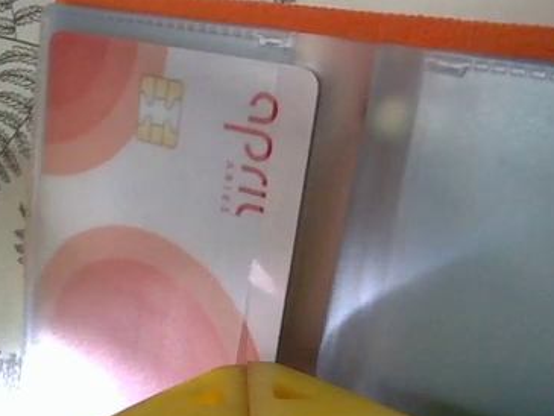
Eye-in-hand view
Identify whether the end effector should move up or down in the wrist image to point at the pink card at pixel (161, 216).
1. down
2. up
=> 2.
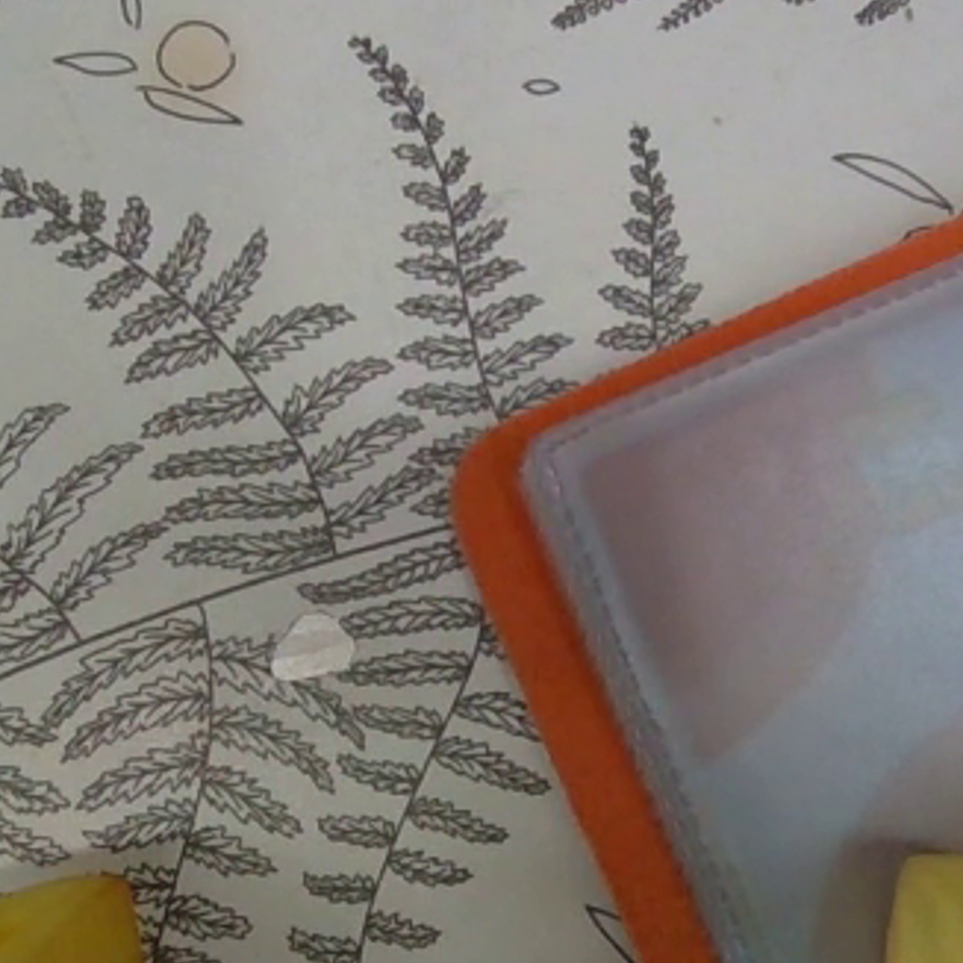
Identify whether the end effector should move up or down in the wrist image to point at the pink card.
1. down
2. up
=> 2.
